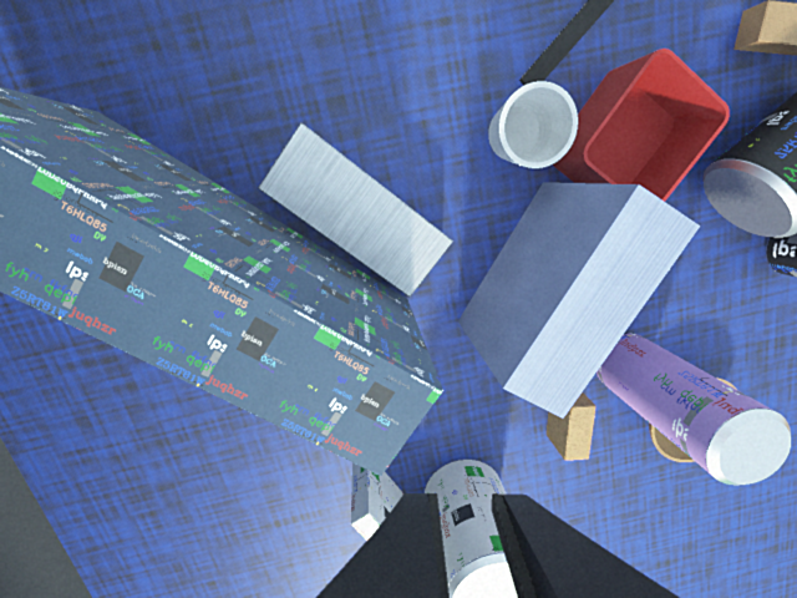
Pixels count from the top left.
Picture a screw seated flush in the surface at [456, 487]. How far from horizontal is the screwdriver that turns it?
Approx. 0°
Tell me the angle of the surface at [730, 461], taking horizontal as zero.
Approx. 0°
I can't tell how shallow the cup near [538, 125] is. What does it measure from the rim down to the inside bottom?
Approx. 1.6 inches
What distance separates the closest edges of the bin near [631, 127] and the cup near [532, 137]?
Approx. 0.3 inches
